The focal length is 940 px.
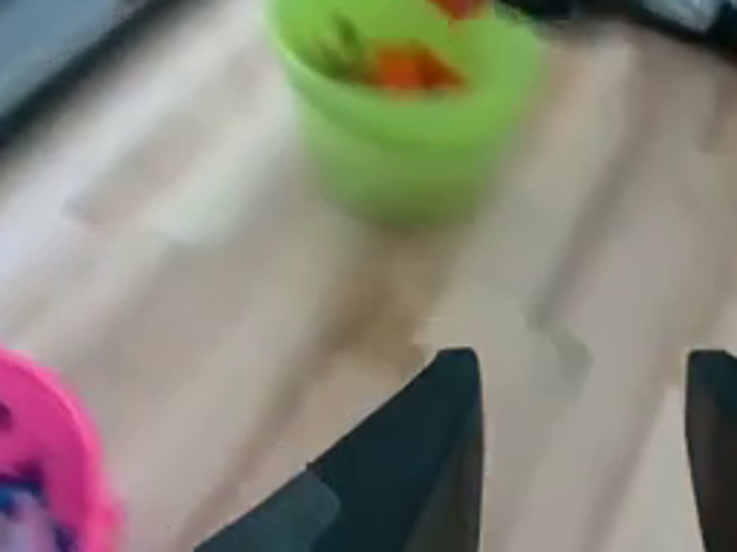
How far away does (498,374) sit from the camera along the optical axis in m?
0.494

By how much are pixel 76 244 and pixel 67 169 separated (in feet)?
0.192

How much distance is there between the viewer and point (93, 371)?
0.500 meters

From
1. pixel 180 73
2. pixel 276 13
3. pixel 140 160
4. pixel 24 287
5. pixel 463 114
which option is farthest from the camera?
pixel 180 73

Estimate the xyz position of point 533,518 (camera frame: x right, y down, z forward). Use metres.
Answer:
(0.080, 0.116, 0.447)

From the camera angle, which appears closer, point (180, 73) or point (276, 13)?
point (276, 13)

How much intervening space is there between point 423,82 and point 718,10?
0.803 feet

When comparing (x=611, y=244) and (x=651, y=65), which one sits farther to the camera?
(x=651, y=65)

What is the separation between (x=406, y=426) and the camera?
8.5cm

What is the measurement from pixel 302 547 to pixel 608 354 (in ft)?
1.501

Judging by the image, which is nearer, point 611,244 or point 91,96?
point 611,244

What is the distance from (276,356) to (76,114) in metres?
0.223

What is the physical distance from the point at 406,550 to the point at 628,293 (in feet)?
1.585

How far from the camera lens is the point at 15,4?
2.025m

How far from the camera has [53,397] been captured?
0.366 metres

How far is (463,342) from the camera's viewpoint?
0.507m

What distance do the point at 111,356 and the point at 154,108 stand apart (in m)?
0.183

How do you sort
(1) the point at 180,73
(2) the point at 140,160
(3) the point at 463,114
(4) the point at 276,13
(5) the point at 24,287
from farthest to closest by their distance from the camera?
(1) the point at 180,73 → (2) the point at 140,160 → (5) the point at 24,287 → (4) the point at 276,13 → (3) the point at 463,114

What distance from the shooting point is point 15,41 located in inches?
76.65

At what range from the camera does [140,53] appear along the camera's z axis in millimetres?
644

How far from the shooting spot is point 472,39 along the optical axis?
56.0cm

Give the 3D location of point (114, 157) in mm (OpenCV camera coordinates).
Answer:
(-150, -72, 588)

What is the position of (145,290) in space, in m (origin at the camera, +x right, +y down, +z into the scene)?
(-0.118, 0.007, 0.529)
